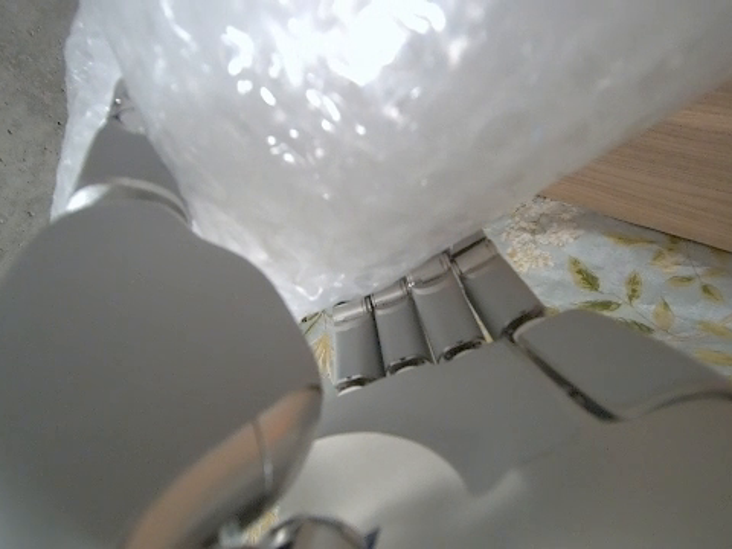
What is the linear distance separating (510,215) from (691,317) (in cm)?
23.2

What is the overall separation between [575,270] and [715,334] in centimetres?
13.6

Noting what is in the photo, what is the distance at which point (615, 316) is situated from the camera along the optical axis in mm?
378

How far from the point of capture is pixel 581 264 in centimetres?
42.2

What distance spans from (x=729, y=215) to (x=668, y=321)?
0.11 metres

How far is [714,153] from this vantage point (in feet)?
0.96

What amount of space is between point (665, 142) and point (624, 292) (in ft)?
0.49

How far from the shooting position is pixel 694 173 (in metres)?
0.32

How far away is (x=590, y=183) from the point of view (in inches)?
16.50

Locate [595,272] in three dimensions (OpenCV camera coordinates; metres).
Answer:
(0.277, -0.002, 0.412)

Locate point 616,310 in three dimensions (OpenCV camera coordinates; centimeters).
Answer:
(28.1, 3.7, 38.1)

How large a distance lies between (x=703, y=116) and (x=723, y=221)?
0.440ft

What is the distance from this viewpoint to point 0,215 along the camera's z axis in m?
0.62

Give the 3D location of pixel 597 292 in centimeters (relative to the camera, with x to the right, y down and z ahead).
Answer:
(27.1, 1.9, 40.0)

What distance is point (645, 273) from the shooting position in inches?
15.24

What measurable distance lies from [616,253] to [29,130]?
93.6 cm

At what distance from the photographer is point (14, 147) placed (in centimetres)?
59.4

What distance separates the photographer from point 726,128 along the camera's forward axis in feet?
0.89
